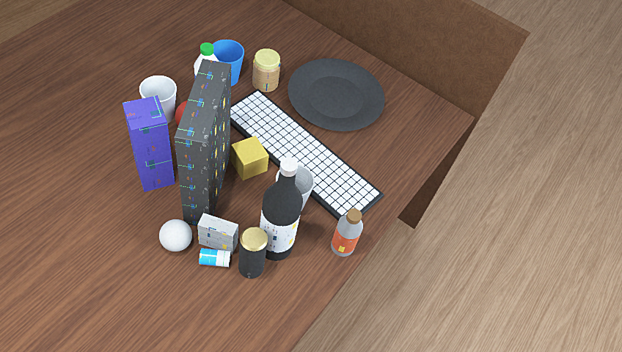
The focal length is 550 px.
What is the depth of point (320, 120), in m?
1.394
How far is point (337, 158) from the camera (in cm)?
133.2
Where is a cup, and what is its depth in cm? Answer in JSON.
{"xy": [163, 92], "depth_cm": 133.0}
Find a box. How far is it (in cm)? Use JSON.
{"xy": [204, 140], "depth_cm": 94.9}
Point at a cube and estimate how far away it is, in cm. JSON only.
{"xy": [249, 158], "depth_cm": 123.5}
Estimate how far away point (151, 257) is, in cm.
113.7
